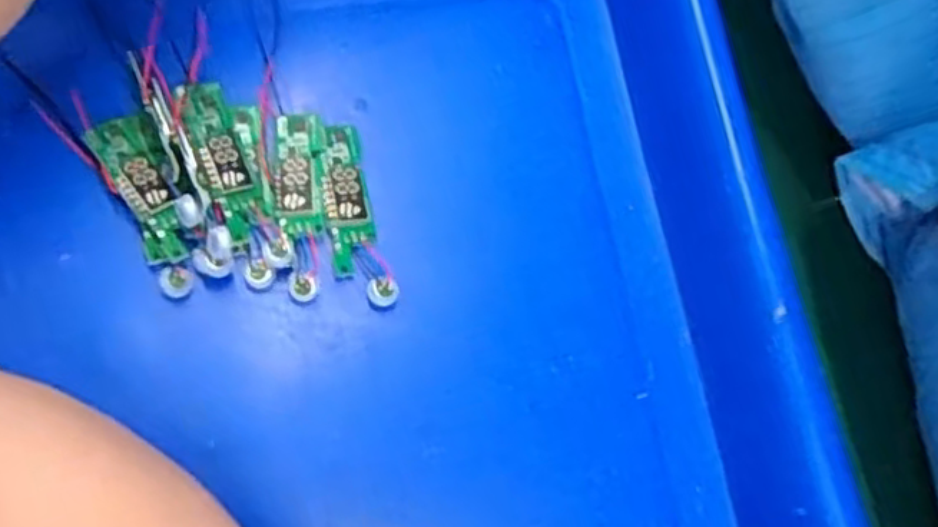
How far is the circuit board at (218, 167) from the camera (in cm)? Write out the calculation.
Edge pixels: (192, 84), (245, 252)
Real size ≈ 4.6 cm
Size in pixels = √((245 - 192)² + (252 - 84)²) = 176 px
Focal length ≈ 920 px
Depth = focal length × real size / size in pixels = 920 × 4.6 / 176 = 24.0 cm
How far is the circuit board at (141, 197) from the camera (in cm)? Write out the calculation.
Edge pixels: (107, 119), (192, 290)
Real size ≈ 4.9 cm
Size in pixels = √((192 - 107)² + (290 - 119)²) = 191 px
Depth = focal length × real size / size in pixels = 920 × 4.9 / 191 = 23.6 cm
